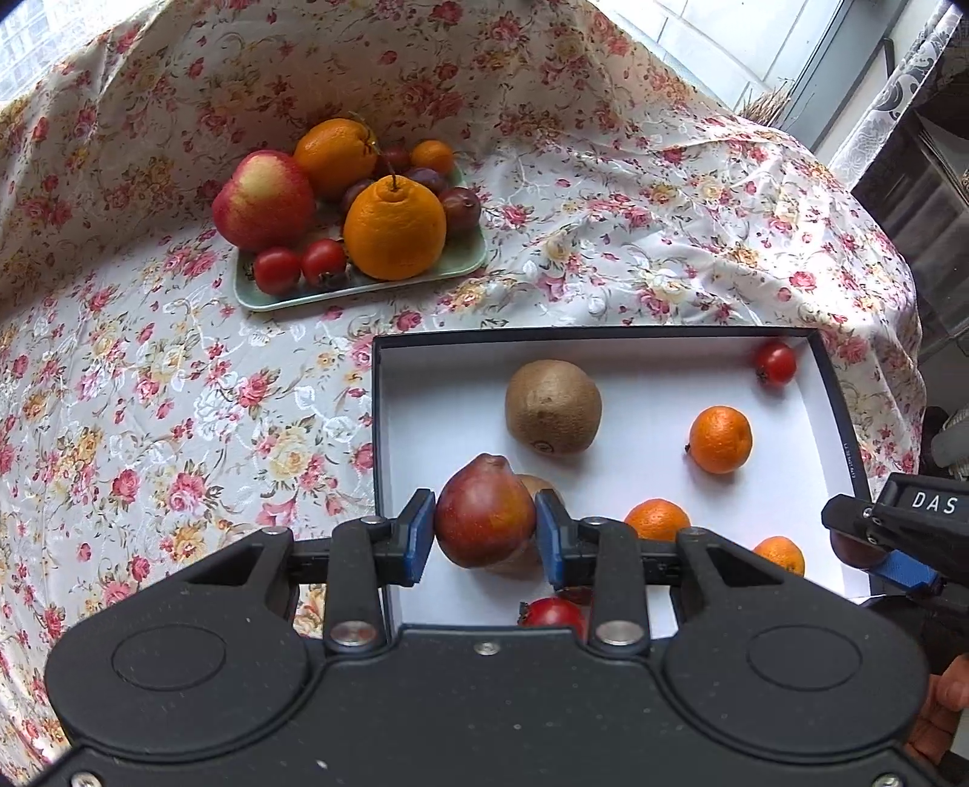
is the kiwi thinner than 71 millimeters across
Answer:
yes
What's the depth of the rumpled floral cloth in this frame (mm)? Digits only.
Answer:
240
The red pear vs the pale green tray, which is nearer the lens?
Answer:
red pear
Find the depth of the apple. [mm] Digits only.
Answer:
247
